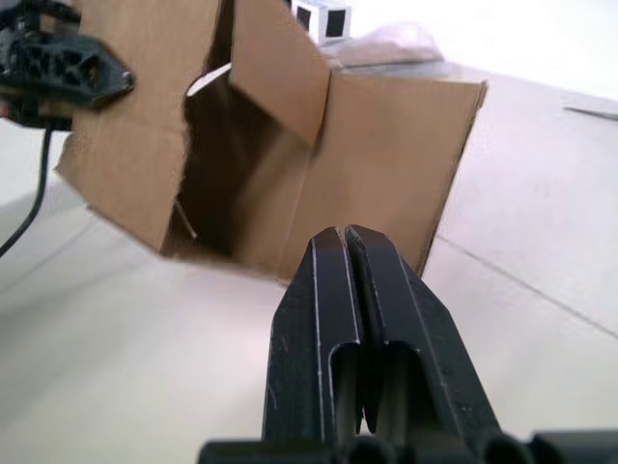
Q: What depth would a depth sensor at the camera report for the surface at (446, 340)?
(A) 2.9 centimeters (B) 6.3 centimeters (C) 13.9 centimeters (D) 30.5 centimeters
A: B
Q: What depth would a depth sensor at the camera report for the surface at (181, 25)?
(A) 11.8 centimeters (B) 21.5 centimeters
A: A
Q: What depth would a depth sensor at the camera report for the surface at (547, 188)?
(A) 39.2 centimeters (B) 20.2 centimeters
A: A
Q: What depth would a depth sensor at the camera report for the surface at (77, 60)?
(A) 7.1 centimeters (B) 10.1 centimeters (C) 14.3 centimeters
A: C
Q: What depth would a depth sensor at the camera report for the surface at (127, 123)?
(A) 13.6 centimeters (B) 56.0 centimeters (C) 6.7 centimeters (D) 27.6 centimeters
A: A
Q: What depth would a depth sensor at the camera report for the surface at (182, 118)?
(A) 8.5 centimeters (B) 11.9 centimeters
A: B
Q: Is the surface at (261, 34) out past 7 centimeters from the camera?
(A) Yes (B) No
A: A
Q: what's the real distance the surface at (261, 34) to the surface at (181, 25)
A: 2.6 centimeters
